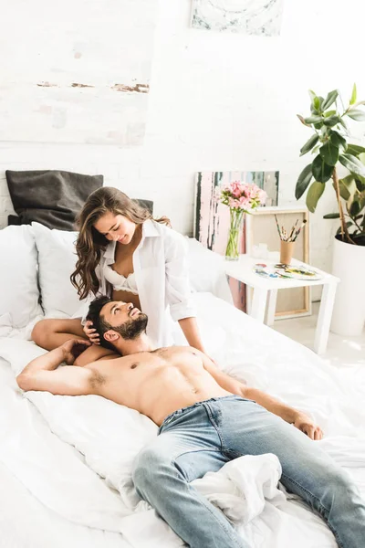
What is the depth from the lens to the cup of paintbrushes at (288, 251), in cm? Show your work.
Edge pixels: (287, 241), (284, 265)
Physical size across the view ≈ 13.6 cm
Size in pixels = √((287 - 284)² + (265 - 241)²) = 24 px
Focal length ≈ 650 px
Depth = focal length × physical size / size in pixels = 650 × 13.6 / 24 = 368.3 cm
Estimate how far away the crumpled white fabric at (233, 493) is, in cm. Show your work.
Edge pixels: (202, 496), (276, 456)
Physical size across the view ≈ 21.2 cm
Size in pixels = √((276 - 202)² + (496 - 456)²) = 84 px
Depth = focal length × physical size / size in pixels = 650 × 21.2 / 84 = 164.0 cm
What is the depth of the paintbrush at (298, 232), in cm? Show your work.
Edge pixels: (304, 219), (293, 242)
Physical size across the view ≈ 15.2 cm
Size in pixels = √((304 - 293)² + (242 - 219)²) = 25 px
Depth = focal length × physical size / size in pixels = 650 × 15.2 / 25 = 395.2 cm
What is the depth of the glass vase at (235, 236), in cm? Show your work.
Edge pixels: (236, 209), (232, 259)
Physical size across the view ≈ 27.4 cm
Size in pixels = √((236 - 232)² + (259 - 209)²) = 50 px
Depth = focal length × physical size / size in pixels = 650 × 27.4 / 50 = 356.2 cm
